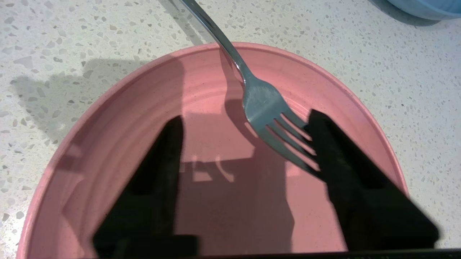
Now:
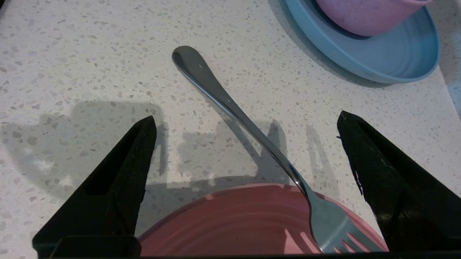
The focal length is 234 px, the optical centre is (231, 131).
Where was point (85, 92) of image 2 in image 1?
out of view
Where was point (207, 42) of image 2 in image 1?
out of view
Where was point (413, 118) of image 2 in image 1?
[439, 62]
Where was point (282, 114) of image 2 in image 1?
[311, 21]
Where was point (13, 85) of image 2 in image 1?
out of view
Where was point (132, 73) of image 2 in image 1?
out of view
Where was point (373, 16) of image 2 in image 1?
out of view
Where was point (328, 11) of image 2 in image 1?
out of view
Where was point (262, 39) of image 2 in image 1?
out of view
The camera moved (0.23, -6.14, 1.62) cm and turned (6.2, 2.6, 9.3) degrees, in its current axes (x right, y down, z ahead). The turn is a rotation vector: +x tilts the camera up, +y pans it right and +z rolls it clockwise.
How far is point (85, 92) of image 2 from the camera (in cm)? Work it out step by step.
Match in image 1: out of view, so can't triangulate
Estimated depth ~ 13.6 cm
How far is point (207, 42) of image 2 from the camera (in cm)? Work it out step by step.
Match in image 1: out of view, so can't triangulate
Estimated depth ~ 17.8 cm
